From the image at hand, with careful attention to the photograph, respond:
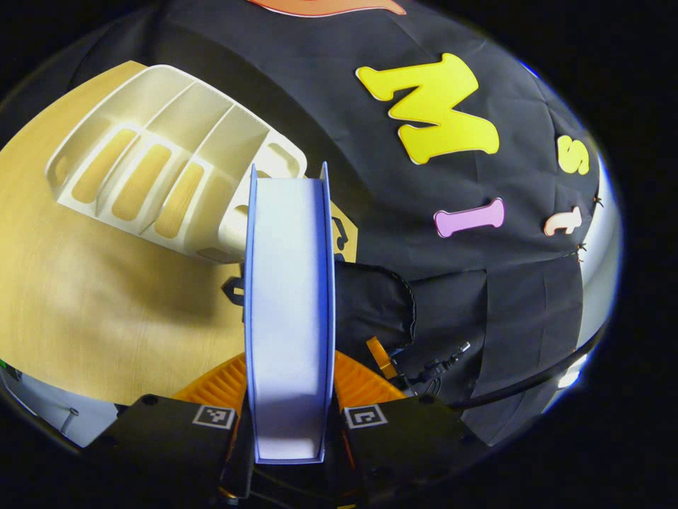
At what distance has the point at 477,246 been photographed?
2.546ft

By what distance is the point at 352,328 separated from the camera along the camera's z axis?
47.2 cm

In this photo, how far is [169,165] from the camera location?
294 mm

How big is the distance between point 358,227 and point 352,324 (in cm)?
52.8

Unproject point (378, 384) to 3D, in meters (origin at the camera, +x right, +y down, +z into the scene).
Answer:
(0.023, 0.071, 0.092)

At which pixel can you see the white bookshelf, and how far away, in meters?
(174, 162), 0.303 meters

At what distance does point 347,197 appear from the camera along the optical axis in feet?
2.402

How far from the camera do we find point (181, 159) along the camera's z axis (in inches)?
12.30

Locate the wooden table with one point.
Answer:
[54,297]

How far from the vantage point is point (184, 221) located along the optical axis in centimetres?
32.8

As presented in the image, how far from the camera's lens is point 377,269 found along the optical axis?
0.497 metres

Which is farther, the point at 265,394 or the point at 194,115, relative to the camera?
the point at 194,115

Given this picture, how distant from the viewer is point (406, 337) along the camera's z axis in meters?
0.444

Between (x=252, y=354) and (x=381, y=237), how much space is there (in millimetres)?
864

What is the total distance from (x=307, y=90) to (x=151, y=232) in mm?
444

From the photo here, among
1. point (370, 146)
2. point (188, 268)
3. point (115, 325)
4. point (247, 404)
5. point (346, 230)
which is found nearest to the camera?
point (247, 404)

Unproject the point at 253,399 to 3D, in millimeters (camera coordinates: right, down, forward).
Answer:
(-35, 77, 77)

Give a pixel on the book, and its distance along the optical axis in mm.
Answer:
(289, 311), 92 mm

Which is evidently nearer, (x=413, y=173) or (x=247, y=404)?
(x=247, y=404)
